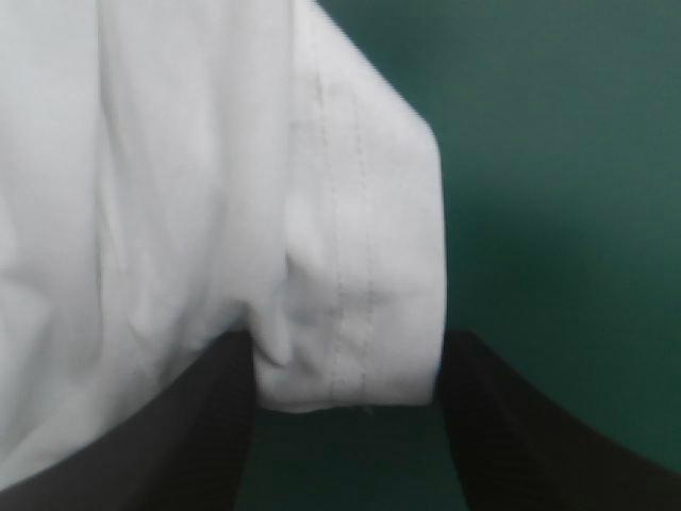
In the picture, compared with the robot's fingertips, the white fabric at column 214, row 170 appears higher.
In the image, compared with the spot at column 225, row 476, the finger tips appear higher.
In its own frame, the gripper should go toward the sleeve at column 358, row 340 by 0.003 meters to the right and 0.011 meters up.
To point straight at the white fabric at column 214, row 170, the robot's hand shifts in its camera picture up.
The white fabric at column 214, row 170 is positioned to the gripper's left.
